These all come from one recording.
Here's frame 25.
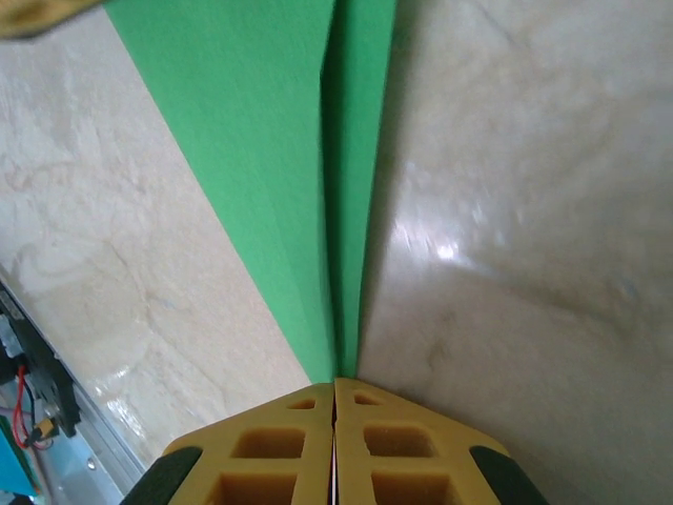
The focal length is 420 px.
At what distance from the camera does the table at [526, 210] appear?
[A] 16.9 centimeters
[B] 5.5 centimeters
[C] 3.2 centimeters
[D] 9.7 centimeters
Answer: [B] 5.5 centimeters
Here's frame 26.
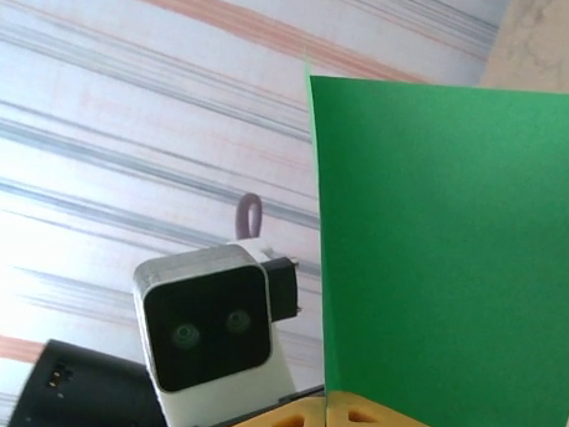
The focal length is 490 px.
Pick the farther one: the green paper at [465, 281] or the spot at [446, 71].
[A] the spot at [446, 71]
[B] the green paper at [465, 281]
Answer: [A] the spot at [446, 71]
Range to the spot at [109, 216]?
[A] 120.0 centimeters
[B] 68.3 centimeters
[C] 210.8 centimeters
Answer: [B] 68.3 centimeters
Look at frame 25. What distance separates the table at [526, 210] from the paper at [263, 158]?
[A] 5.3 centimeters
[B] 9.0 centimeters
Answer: [A] 5.3 centimeters
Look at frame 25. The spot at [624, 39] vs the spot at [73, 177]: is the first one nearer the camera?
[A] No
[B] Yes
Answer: [B] Yes
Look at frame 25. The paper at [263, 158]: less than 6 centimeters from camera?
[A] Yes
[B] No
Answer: [B] No
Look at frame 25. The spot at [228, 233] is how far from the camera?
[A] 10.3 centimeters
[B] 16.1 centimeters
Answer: [A] 10.3 centimeters
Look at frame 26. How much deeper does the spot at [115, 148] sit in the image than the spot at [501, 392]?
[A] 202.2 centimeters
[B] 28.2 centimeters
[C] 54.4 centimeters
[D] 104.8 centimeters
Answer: [C] 54.4 centimeters
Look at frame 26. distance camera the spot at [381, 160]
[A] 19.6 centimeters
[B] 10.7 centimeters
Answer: [B] 10.7 centimeters
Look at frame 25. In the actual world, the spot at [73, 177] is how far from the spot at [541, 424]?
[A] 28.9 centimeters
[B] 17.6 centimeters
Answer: [B] 17.6 centimeters
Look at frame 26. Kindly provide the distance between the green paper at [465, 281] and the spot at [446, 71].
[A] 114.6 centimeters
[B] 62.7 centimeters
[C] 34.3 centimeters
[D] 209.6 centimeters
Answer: [B] 62.7 centimeters
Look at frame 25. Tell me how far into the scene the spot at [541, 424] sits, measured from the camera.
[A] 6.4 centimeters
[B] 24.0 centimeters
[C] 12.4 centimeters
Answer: [A] 6.4 centimeters
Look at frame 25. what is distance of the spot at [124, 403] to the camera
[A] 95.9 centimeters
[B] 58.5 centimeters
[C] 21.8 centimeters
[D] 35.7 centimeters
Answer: [C] 21.8 centimeters
